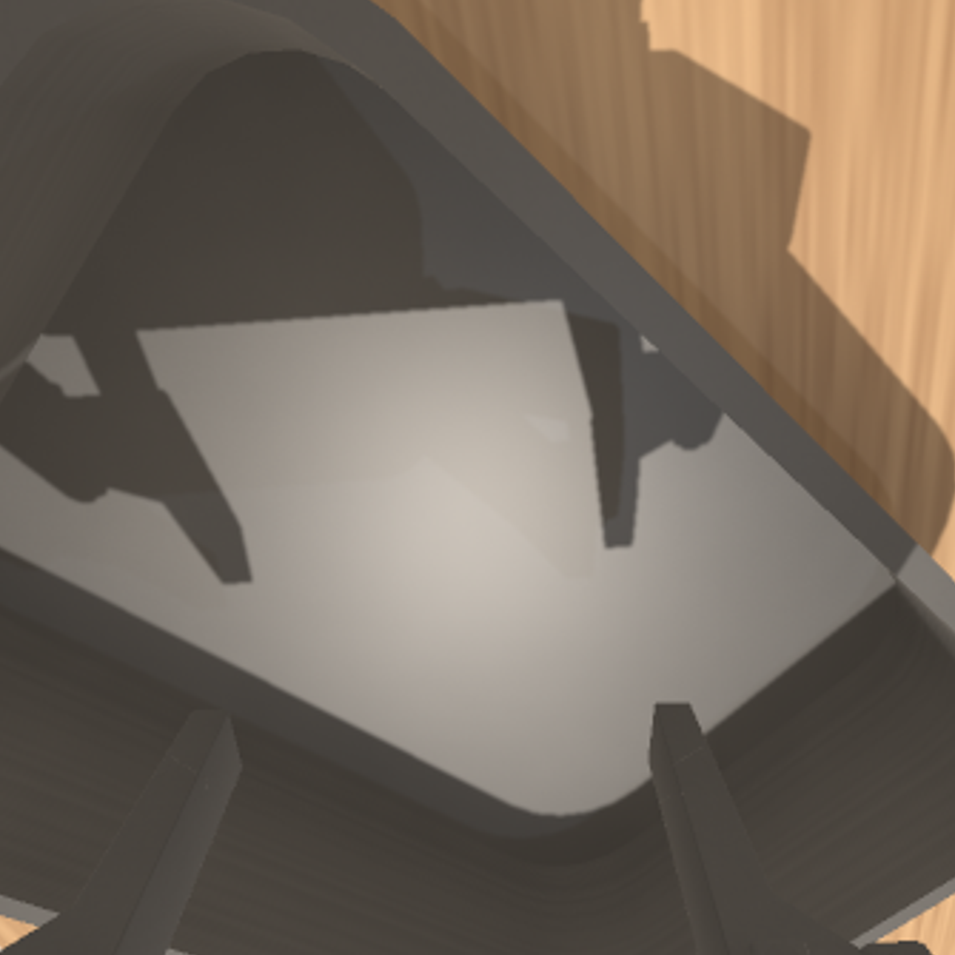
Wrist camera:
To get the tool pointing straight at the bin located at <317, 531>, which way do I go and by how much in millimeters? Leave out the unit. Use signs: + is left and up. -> [28, 24]
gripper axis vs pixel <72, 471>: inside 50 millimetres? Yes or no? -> no
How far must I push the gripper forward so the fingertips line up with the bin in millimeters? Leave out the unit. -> 35
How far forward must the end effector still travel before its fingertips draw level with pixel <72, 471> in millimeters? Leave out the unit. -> 31
